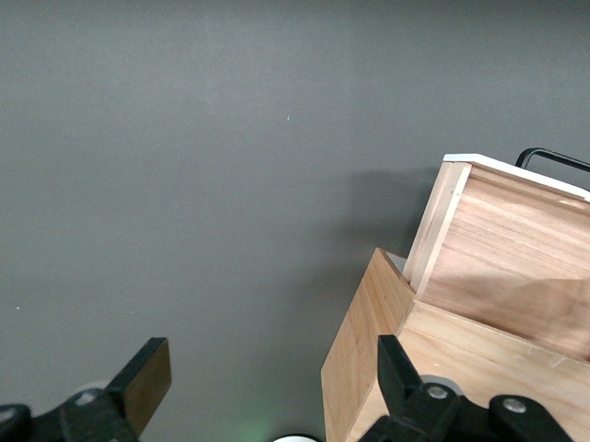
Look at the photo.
Question: Work out how much the end effector should move sideways and vertically to point at the black handle at pixel 527,154. Round it.
Answer: 29 centimetres right, 12 centimetres up

Question: Quick check: fingertips to the black handle at pixel 527,154, along the approach axis, how far? Round it.
Answer: 27 centimetres

